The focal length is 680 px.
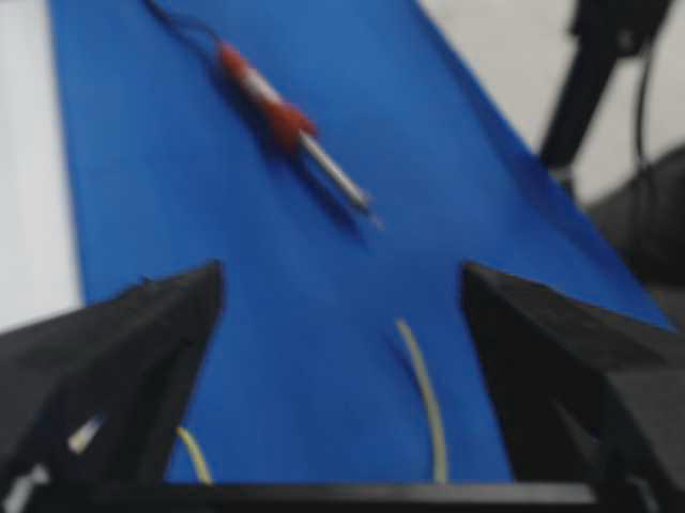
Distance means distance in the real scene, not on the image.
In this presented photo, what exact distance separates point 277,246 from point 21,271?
0.477 feet

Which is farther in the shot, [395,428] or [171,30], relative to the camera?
[171,30]

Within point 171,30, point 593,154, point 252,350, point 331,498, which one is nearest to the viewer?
point 331,498

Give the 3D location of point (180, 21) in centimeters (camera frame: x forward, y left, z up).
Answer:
(54.2, 12.0, 18.4)

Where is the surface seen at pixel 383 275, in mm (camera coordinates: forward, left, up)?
(400, -31, -14)

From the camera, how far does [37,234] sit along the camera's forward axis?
0.403 m

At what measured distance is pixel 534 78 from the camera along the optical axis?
1008 millimetres

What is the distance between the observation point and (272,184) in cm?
44.5

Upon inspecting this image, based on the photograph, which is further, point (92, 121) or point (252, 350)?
point (92, 121)

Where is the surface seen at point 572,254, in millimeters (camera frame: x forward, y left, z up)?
(421, -150, -2)

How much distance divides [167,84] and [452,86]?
21.7cm

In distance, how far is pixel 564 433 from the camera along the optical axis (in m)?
0.108

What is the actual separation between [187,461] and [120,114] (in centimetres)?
26.5

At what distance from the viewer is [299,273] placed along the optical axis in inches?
15.62

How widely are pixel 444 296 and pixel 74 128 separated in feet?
0.903

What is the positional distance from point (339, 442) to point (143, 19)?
15.71 inches

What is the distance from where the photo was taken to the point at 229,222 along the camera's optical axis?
420mm

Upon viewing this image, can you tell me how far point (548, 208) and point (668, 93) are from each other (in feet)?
1.842

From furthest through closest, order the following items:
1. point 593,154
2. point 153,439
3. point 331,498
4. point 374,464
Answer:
point 593,154, point 374,464, point 153,439, point 331,498

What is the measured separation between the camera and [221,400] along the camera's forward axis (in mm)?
339

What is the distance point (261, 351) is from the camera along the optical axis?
1.178 ft

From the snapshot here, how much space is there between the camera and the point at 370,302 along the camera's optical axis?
38.5cm

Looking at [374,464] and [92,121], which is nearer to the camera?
[374,464]
